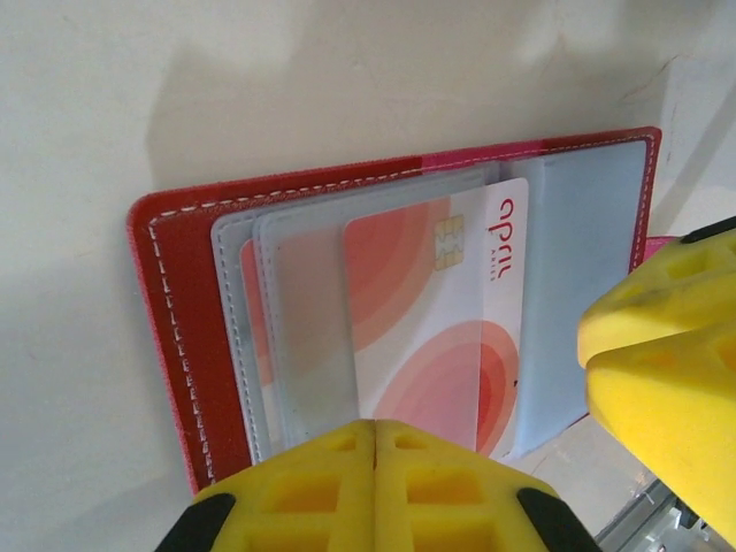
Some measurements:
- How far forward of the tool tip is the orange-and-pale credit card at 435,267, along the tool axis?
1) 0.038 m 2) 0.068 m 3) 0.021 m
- 3
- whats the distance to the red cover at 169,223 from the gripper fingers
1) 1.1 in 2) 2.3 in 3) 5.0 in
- 2
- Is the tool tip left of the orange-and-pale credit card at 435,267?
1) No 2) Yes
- 2
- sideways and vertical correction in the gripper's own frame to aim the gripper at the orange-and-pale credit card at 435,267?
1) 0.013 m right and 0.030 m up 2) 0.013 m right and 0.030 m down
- 1
